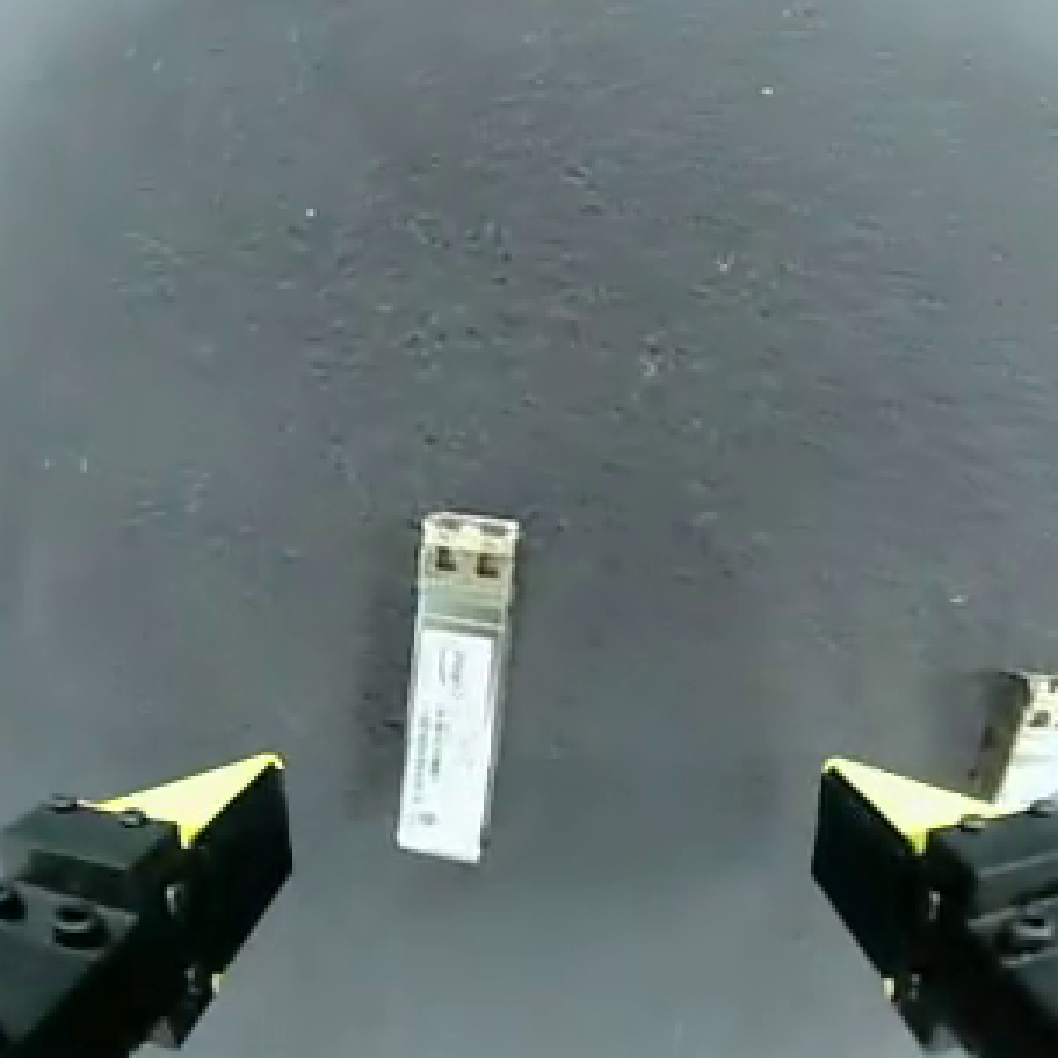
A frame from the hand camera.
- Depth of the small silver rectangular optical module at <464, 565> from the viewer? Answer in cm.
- It's about 10.6 centimetres away.
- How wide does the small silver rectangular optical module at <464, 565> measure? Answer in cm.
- Around 1.4 centimetres, I'd say.
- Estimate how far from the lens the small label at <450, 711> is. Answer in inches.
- The small label at <450, 711> sits about 4.2 inches away.
